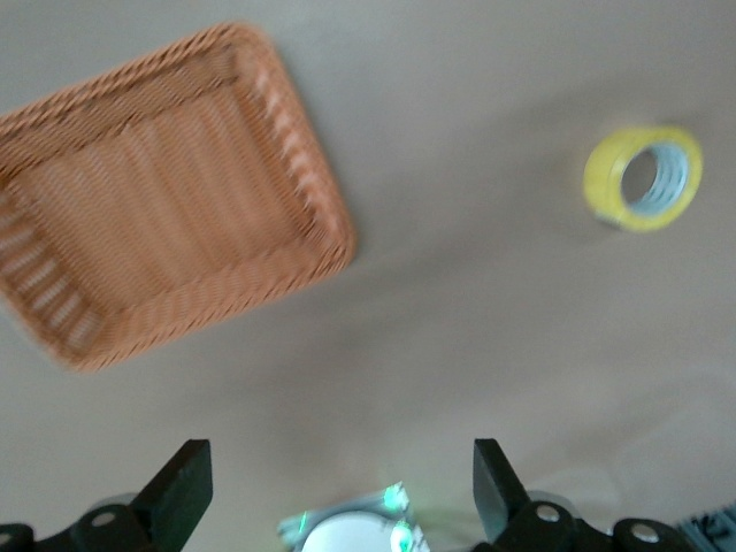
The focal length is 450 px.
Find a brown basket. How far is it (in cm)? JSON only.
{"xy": [169, 196], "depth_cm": 46.6}
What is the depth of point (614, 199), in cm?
48.7
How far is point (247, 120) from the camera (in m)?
0.449
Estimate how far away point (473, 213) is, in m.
0.514
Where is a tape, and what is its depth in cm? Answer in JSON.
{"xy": [675, 152], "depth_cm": 48.2}
